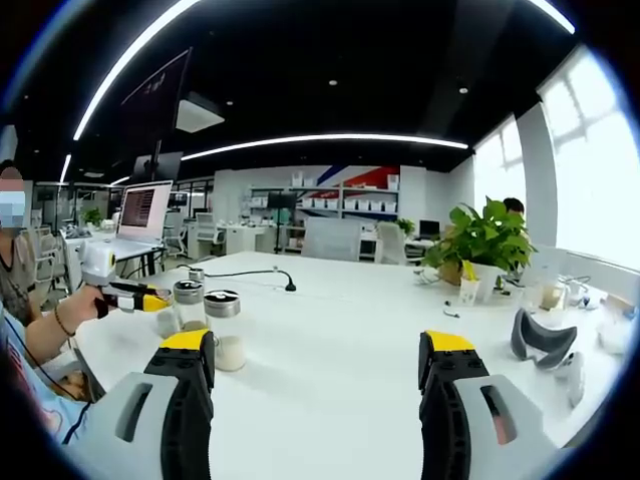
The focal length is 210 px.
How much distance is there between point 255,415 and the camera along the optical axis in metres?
0.183

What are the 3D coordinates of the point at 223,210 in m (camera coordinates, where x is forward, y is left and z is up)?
(5.277, 2.617, 0.786)

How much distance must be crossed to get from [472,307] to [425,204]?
480.4cm

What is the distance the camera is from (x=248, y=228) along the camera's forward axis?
3625mm

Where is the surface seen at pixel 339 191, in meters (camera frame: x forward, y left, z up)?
(5.202, -0.490, 1.207)

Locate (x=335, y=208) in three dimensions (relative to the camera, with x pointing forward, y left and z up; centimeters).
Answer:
(525.4, -38.9, 77.8)

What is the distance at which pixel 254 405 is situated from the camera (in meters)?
0.201

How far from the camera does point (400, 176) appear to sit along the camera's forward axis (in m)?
4.860

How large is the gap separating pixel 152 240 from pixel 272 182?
5.075 m

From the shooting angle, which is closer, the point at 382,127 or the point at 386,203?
the point at 382,127

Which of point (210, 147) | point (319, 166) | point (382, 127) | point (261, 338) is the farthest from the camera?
point (319, 166)

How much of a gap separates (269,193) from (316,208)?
1.595m

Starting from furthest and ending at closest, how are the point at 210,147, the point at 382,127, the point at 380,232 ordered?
the point at 210,147 > the point at 382,127 > the point at 380,232

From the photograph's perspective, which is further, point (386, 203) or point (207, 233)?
point (386, 203)

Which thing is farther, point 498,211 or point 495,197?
point 495,197

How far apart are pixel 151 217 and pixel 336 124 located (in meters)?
3.615

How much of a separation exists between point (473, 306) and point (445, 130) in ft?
12.309

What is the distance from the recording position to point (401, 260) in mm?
1977

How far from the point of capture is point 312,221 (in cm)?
171.9

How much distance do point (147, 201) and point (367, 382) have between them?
921 mm

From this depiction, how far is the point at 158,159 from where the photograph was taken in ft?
5.022

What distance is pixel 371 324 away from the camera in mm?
467

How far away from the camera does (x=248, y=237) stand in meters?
3.628
